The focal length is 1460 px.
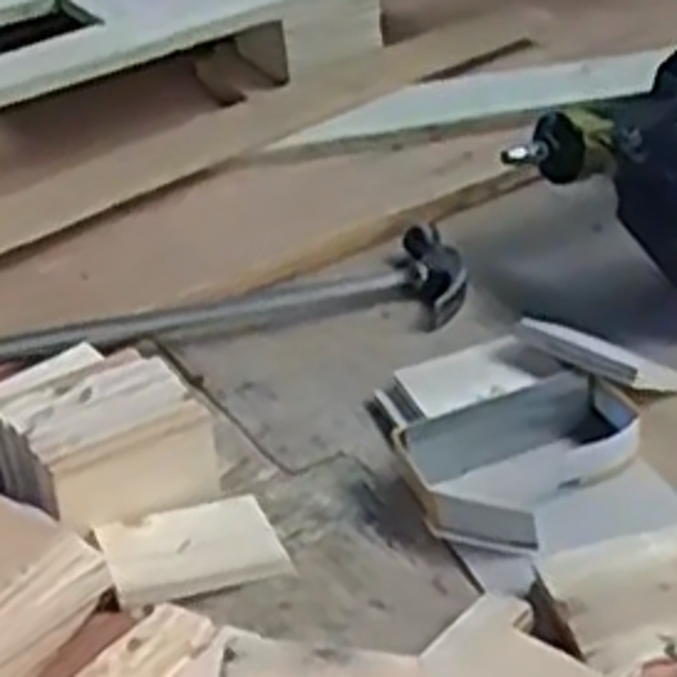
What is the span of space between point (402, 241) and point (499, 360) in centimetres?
16.0

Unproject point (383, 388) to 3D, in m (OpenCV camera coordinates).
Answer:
(0.026, 0.029, 0.862)

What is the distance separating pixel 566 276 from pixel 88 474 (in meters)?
0.378

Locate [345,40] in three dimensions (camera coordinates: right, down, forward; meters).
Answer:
(0.006, -0.234, 1.150)

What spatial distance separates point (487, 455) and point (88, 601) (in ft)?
0.762

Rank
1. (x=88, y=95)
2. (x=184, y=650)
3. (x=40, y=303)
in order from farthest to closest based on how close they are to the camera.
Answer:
(x=88, y=95)
(x=40, y=303)
(x=184, y=650)

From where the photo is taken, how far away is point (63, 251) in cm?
97.2

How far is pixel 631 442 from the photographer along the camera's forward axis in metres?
0.778

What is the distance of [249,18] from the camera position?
3.699 ft

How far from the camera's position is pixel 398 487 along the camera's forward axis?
2.632ft

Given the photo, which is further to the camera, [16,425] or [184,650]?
[16,425]

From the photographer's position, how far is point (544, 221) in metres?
1.021

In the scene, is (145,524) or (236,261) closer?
(145,524)

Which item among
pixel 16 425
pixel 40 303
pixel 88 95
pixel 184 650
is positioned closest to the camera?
pixel 184 650

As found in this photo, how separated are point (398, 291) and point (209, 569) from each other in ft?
0.895

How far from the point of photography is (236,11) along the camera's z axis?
1.124m

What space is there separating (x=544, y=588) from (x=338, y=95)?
1.706 feet

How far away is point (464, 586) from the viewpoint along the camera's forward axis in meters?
0.732

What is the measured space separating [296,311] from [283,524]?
19.8 centimetres

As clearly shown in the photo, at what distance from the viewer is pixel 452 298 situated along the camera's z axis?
3.044 feet

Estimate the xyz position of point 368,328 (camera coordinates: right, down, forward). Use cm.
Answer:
(1.9, -0.6, 93.0)

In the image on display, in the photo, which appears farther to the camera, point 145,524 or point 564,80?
point 564,80

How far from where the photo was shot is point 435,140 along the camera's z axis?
108.8 cm
